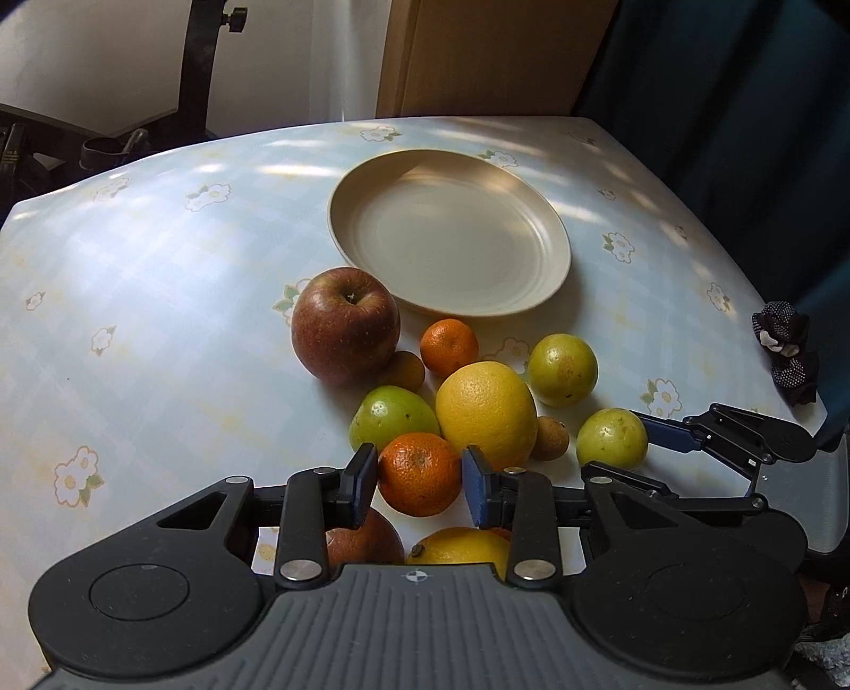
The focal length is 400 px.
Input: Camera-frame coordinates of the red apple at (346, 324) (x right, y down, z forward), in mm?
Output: -36, -18, 201
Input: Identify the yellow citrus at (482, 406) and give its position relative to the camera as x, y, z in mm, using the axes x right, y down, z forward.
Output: 33, 24, 201
